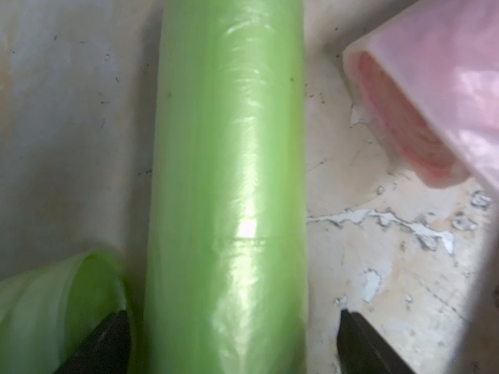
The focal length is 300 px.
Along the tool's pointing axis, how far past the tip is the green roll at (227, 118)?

1.9 cm ahead.

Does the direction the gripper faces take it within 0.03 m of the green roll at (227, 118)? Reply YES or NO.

NO.

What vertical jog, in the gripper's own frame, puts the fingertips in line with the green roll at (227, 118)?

You'd move 5.8 cm up.

